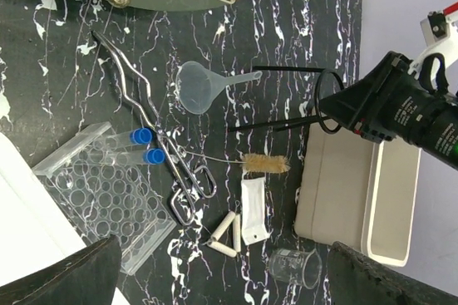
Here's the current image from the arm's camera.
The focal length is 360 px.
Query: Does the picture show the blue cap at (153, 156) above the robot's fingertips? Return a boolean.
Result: True.
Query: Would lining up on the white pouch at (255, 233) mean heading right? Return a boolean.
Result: true
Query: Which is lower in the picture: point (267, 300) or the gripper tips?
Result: In the picture, point (267, 300) appears lower than the gripper tips.
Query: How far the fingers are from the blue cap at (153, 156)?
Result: I'd put it at 17.4 centimeters.
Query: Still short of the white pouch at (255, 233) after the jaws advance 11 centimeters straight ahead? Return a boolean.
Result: true
